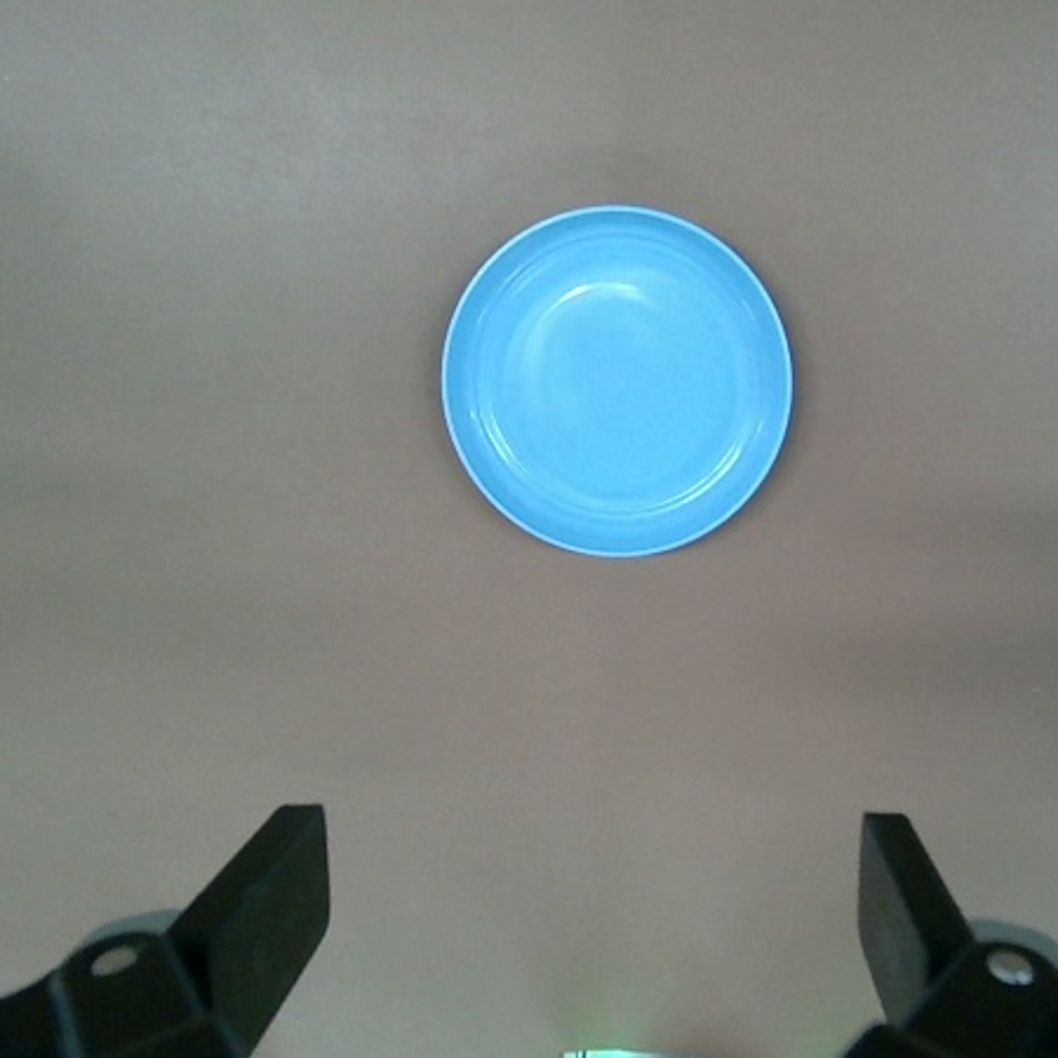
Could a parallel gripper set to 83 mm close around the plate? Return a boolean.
False

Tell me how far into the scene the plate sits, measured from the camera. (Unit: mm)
535

